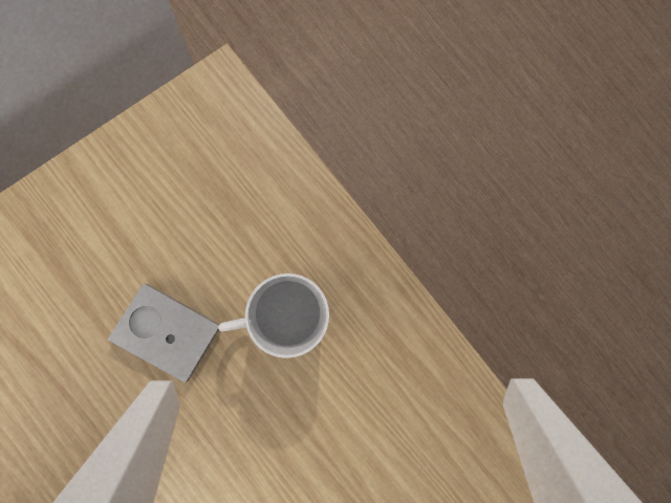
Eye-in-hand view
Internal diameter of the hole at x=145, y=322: 1.6 inches
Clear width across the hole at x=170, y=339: 0.5 inches
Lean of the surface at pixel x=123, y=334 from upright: 90 deg
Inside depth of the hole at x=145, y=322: 0.2 inches
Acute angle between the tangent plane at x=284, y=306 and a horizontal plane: 0 deg
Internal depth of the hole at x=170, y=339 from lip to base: 0.4 inches
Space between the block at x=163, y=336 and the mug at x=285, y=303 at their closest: 0.7 inches
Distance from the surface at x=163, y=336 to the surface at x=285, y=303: 6.3 inches
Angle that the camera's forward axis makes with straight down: 9 deg
